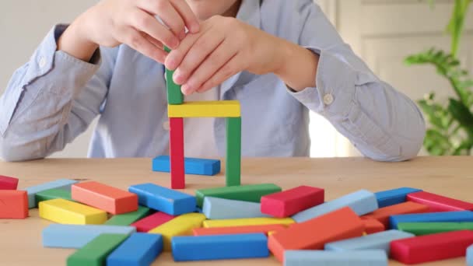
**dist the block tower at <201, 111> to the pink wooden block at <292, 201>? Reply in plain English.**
It comes to 6.4 inches.

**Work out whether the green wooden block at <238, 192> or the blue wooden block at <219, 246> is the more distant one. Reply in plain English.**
The green wooden block, by depth.

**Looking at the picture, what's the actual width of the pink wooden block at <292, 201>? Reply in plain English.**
Just about 0.8 inches.

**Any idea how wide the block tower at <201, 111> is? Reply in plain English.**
Maybe 3.1 inches.

